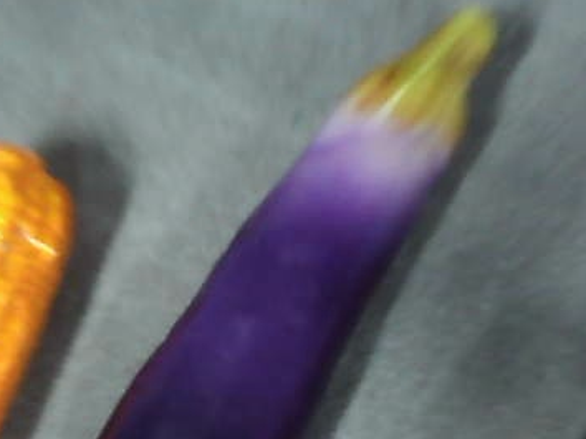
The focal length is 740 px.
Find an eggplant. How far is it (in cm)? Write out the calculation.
Location: (257, 358)
Endpoints: (196, 295), (331, 369)
Size in the image = √((331 - 196)² + (369 - 295)²) = 154 px
True size ≈ 4.1 cm
Distance = focal length · true size / size in the image = 740 · 4.1 / 154 = 19.7 cm
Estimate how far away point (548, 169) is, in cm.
20.0
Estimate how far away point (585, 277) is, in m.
0.197
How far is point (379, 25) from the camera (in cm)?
21.4
